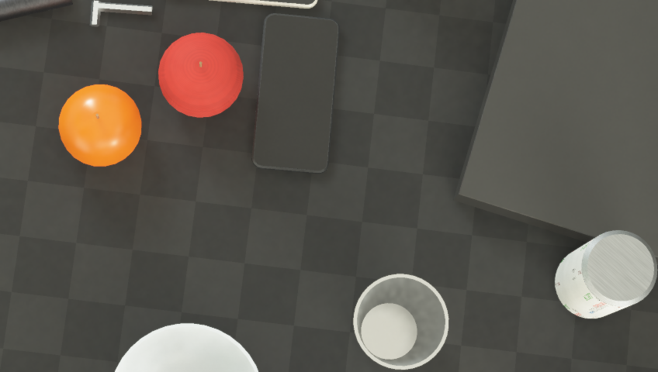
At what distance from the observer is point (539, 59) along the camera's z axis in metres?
1.558

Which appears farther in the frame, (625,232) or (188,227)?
(188,227)

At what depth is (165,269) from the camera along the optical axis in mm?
1536

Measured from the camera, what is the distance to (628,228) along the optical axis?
1537mm

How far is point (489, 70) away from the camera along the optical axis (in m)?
1.590

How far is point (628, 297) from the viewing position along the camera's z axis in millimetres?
1438

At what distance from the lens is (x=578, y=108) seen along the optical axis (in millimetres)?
1553

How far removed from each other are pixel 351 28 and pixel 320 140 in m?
0.115

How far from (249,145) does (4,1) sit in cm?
26.0

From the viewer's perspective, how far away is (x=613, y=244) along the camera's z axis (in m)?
1.445

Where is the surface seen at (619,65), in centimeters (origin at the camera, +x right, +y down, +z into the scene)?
(27.0, -11.2, 156.3)

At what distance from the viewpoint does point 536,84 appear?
155.4cm

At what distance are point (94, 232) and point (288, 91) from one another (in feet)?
0.727

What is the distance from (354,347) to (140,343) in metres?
0.198

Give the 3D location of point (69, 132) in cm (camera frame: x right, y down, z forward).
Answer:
(-23.0, -4.8, 149.3)

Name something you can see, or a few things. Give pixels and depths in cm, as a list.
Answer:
- hex key (116, 8): 156.6 cm
- cup (400, 322): 153.9 cm

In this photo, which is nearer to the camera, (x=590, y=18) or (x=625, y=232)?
(x=625, y=232)

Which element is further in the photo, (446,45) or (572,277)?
(446,45)
